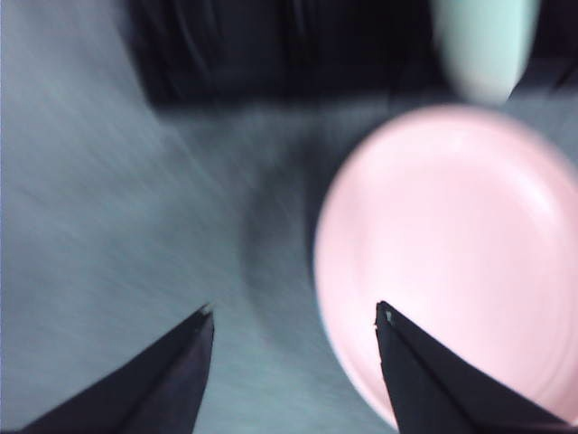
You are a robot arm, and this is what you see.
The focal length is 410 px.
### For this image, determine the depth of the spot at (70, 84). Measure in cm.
approx. 25.5 cm

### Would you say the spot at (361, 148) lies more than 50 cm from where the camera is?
nope

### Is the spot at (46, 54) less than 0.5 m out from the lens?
yep

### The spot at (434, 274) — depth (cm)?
approx. 27.0 cm

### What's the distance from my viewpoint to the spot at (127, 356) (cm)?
approx. 23.2 cm

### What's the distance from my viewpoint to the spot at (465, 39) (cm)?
approx. 19.1 cm

